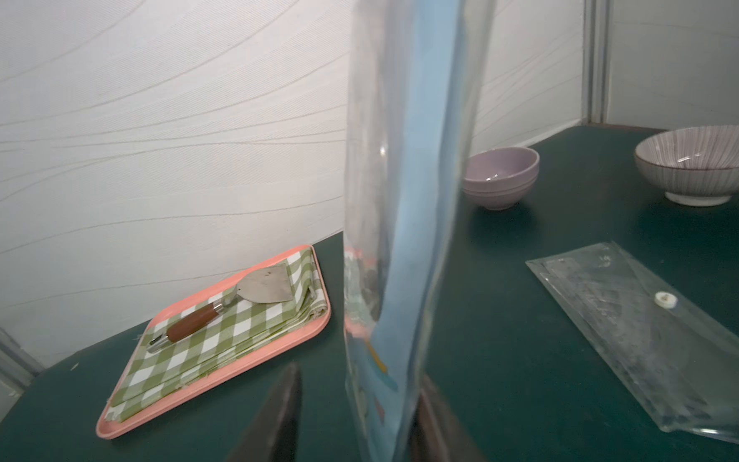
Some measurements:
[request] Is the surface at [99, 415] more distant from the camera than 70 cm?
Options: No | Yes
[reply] No
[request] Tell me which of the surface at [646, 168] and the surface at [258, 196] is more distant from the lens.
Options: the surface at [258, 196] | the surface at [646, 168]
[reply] the surface at [258, 196]
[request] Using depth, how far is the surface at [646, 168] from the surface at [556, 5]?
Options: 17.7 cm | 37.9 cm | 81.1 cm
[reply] 37.9 cm
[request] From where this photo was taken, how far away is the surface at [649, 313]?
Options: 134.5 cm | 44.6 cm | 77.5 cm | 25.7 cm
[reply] 25.7 cm
